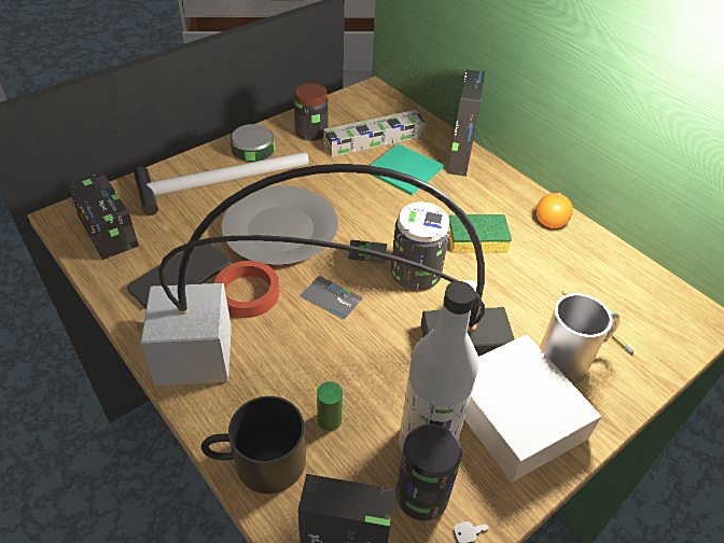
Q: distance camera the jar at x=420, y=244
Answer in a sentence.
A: From the lens, the jar at x=420, y=244 is about 97.8 centimeters away.
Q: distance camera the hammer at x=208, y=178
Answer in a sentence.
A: From the lens, the hammer at x=208, y=178 is about 119.8 centimeters away.
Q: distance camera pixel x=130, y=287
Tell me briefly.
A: From the lens, pixel x=130, y=287 is about 102.7 centimeters away.
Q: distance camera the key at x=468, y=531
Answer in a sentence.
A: From the lens, the key at x=468, y=531 is about 78.7 centimeters away.
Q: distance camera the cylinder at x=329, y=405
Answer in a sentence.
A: From the lens, the cylinder at x=329, y=405 is about 83.0 centimeters away.
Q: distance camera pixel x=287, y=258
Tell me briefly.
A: From the lens, pixel x=287, y=258 is about 107.6 centimeters away.
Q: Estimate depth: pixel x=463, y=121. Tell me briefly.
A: The photo places pixel x=463, y=121 at a depth of 117.6 centimeters.
